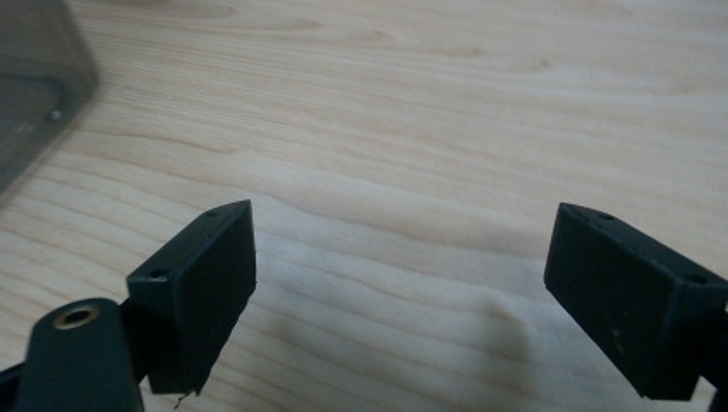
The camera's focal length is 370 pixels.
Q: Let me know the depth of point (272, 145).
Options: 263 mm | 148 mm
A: 148 mm
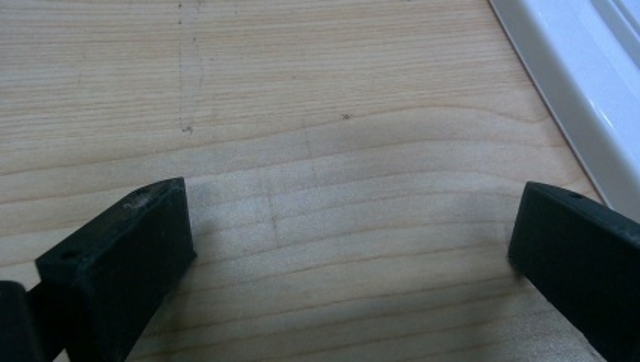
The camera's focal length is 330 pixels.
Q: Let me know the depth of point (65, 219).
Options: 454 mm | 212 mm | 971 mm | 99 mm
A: 99 mm
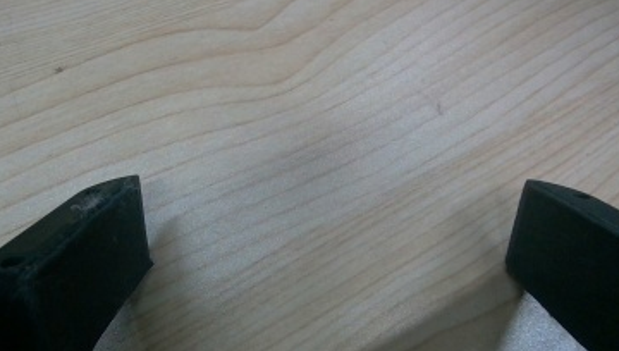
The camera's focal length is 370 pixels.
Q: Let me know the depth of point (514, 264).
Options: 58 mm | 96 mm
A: 96 mm
